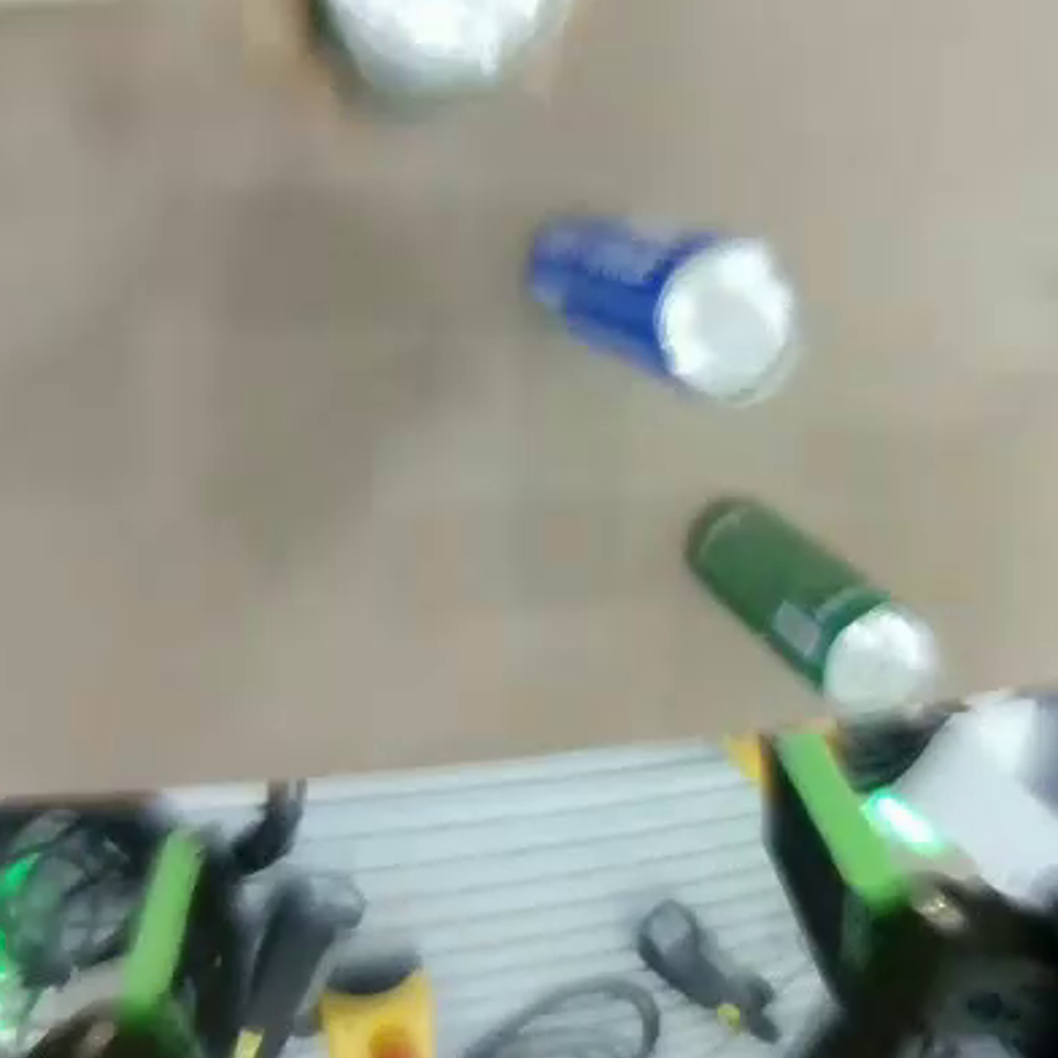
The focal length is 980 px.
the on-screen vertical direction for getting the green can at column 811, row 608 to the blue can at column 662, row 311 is up
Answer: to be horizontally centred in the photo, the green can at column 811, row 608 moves left.
